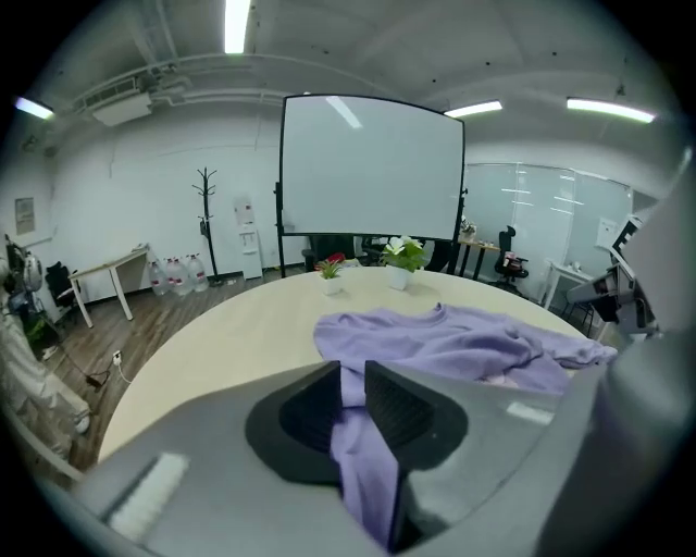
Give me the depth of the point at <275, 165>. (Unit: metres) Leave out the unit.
2.15

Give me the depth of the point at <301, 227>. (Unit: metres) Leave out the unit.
0.96

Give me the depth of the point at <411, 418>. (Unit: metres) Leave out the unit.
0.06

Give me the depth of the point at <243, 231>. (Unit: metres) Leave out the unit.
2.15

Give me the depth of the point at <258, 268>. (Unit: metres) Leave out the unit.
2.39

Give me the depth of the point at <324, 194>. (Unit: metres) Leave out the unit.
0.89

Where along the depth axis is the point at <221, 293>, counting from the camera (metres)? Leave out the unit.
1.89

